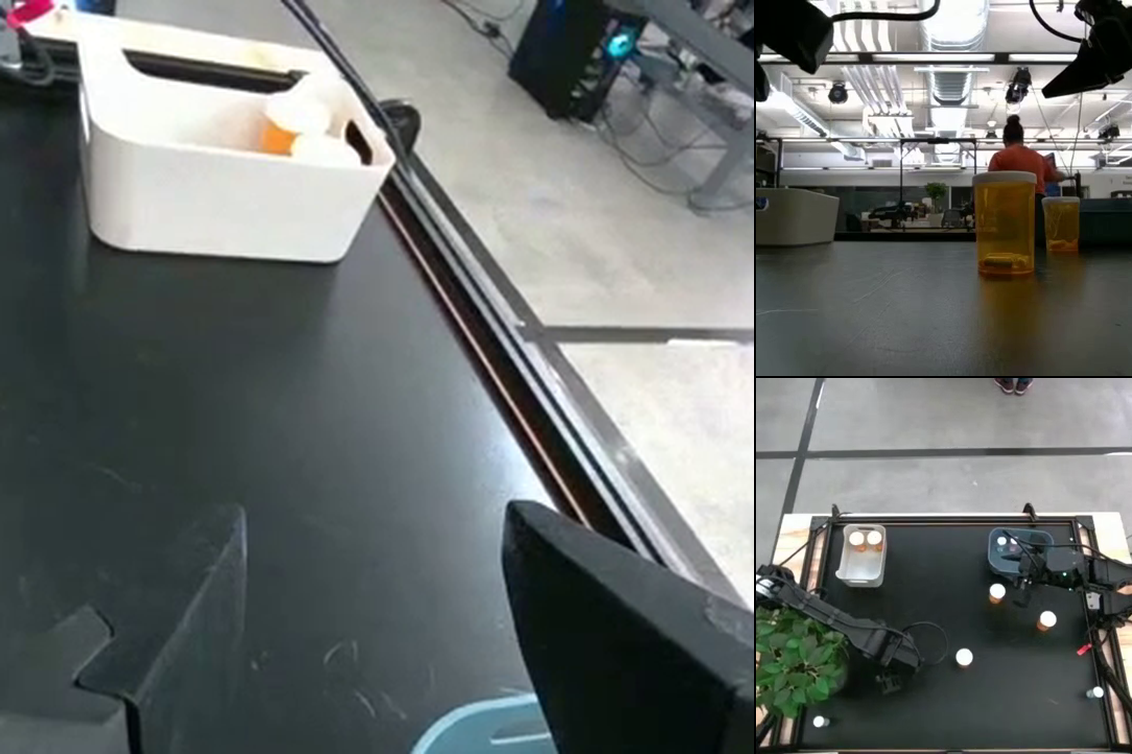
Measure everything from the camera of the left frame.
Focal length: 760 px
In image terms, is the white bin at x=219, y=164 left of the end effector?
Yes.
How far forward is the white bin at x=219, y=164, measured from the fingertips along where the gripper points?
Along the gripper's pointing direction, the white bin at x=219, y=164 lies ahead of the fingertips by 14.7 inches.
